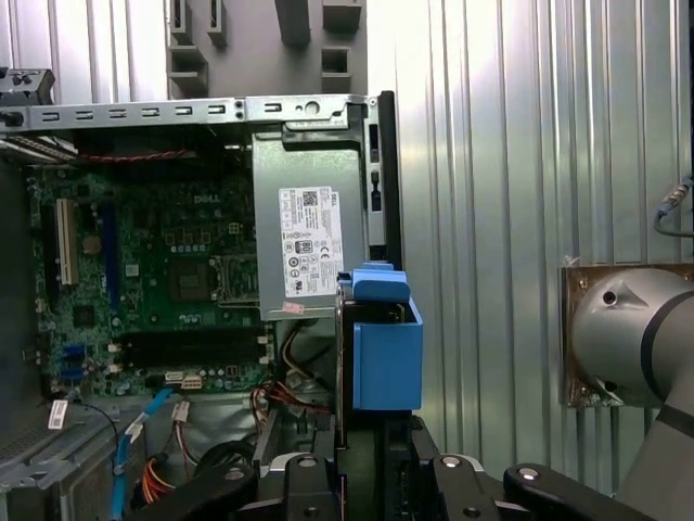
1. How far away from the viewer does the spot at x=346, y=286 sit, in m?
Roughly 0.144 m
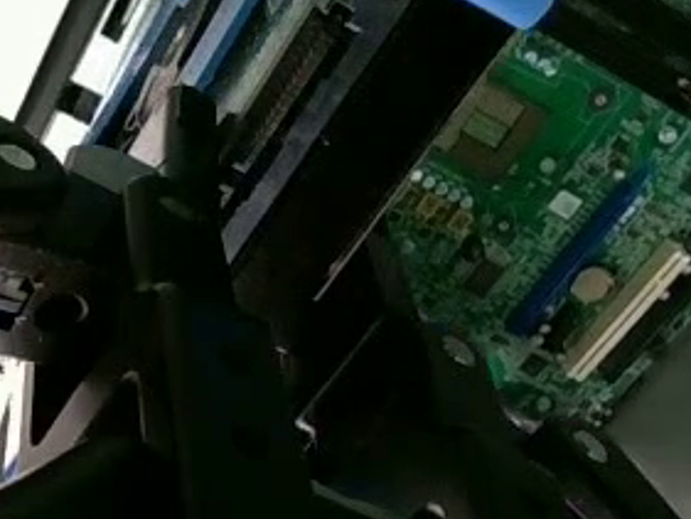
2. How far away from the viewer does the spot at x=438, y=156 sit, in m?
Roughly 0.476 m
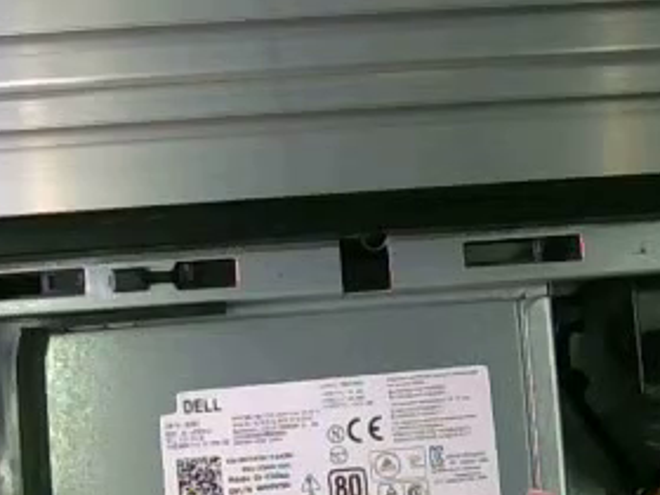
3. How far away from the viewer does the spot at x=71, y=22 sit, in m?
Roughly 0.391 m
